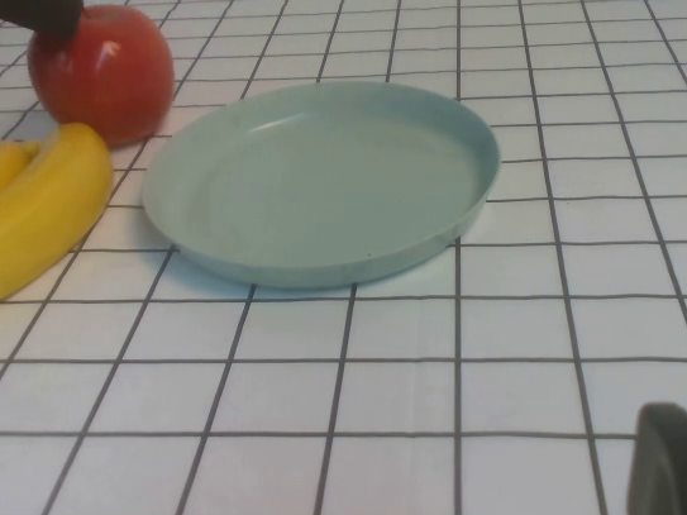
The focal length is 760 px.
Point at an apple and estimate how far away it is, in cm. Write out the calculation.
Position in the image: (105, 79)
Endpoints: (46, 107), (167, 46)
Span in pixels = √((167 − 46)² + (107 − 46)²) = 136 px
Real span ≈ 7.6 cm
Distance = focal length × real span ÷ span in pixels = 760 × 7.6 ÷ 136 = 42.5 cm
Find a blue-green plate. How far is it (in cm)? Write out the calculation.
Position in the image: (308, 186)
Endpoints: (143, 198), (496, 173)
Span in pixels = √((496 − 143)² + (198 − 173)²) = 354 px
Real span ≈ 18.1 cm
Distance = focal length × real span ÷ span in pixels = 760 × 18.1 ÷ 354 = 38.9 cm
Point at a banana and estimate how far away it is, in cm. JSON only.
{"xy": [55, 201], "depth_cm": 36.9}
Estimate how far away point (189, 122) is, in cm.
48.8
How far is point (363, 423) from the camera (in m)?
0.292
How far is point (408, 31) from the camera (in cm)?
58.4
